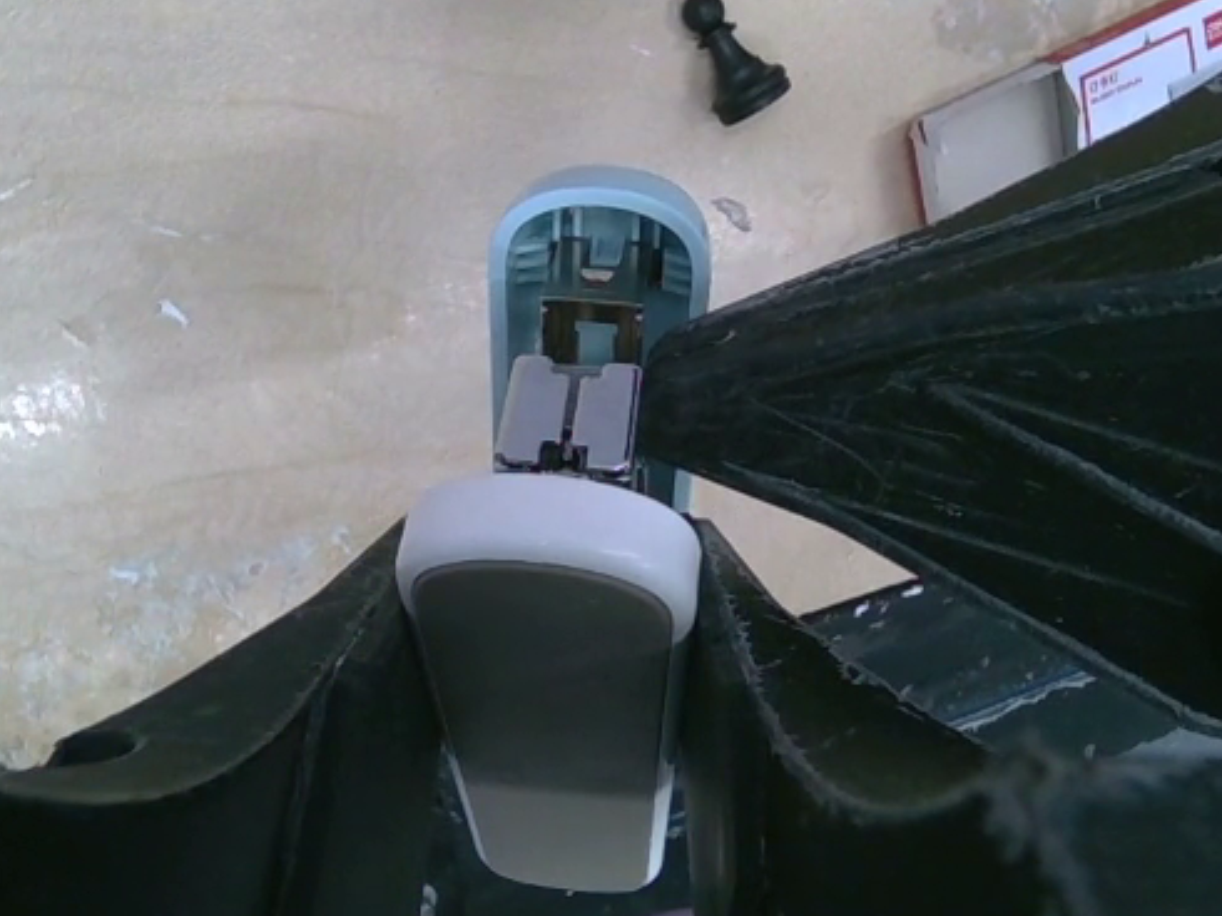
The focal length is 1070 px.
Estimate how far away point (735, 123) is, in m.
0.273
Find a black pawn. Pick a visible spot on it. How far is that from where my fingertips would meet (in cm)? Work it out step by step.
Where the fingertips would meet: pixel (563, 531), depth ≈ 14.8 cm
Black pawn: pixel (747, 78), depth ≈ 26.9 cm
Forward = object depth - fingertip depth = 26.9 - 14.8 = 12.1 cm
Right of the fingertips ≈ 4.0 cm
Down from the fingertips ≈ -9.4 cm
Straight-line distance = √(forward² + right² + down²) = √(12.1² + 4.0² + (-9.4)²) = 15.8 cm
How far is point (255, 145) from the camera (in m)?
0.245
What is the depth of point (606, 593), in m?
0.096
